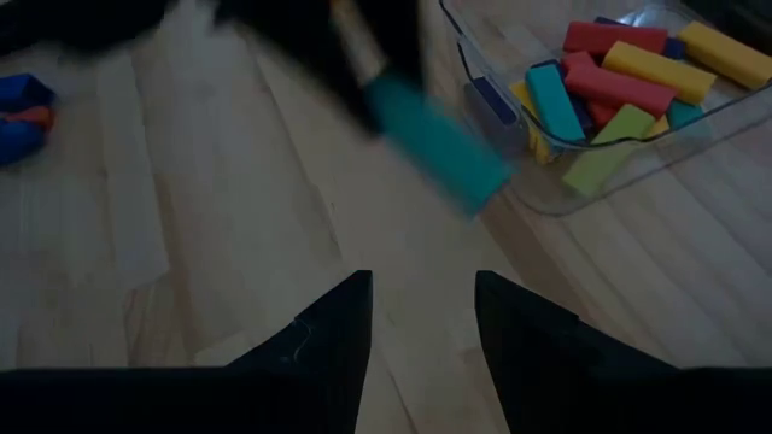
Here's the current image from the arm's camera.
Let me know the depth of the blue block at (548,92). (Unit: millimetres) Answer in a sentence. In this image, the depth of the blue block at (548,92) is roughly 305 mm.
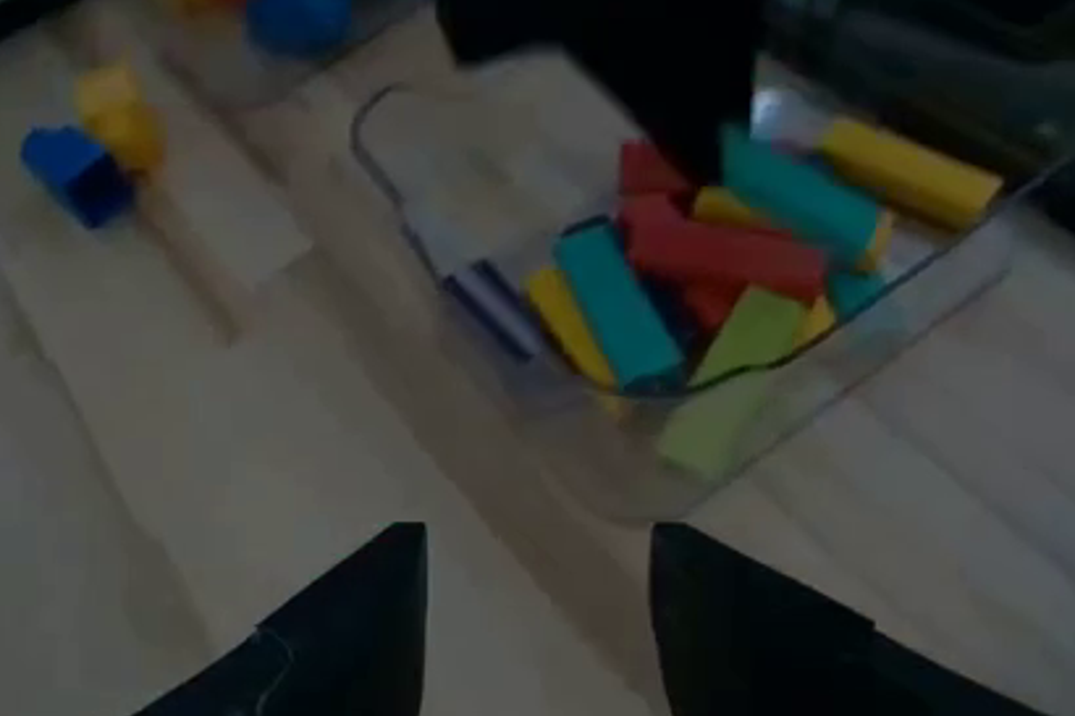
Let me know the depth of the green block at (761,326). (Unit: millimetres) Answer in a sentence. In this image, the depth of the green block at (761,326) is roughly 322 mm.
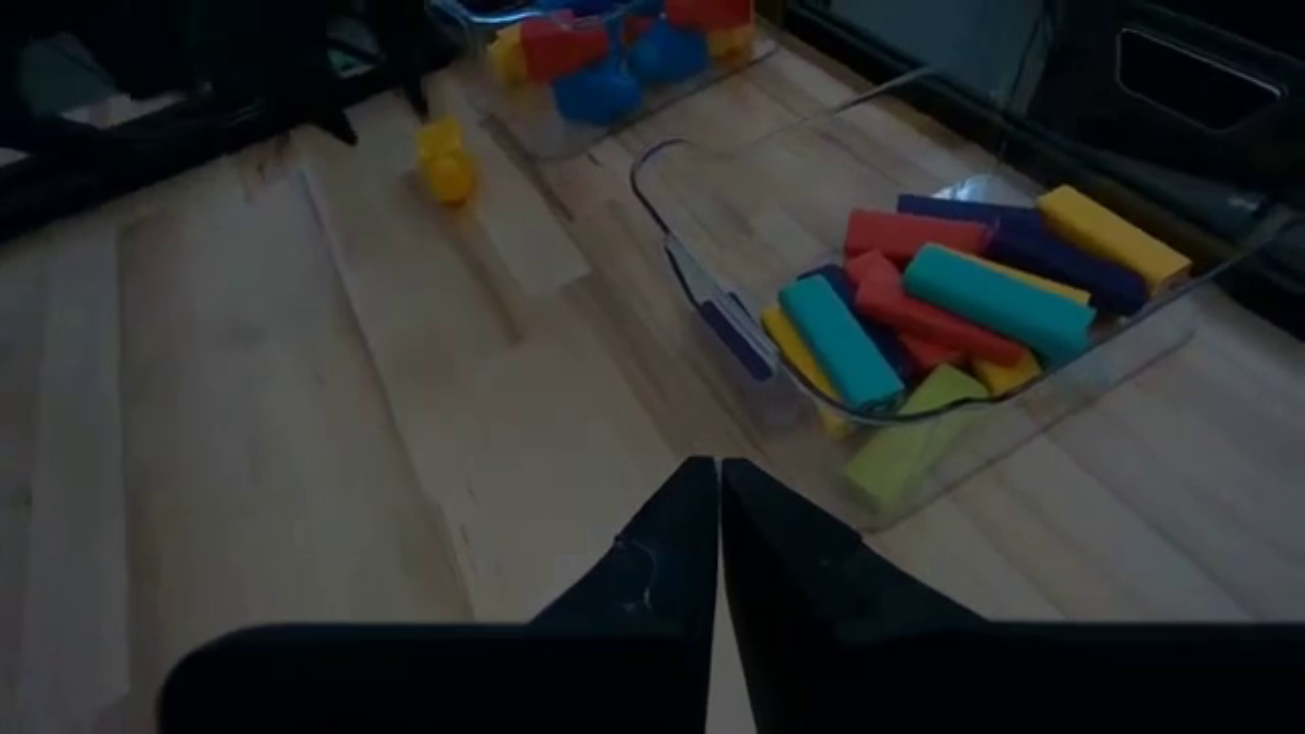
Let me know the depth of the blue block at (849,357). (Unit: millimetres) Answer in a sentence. In this image, the depth of the blue block at (849,357) is roughly 292 mm.
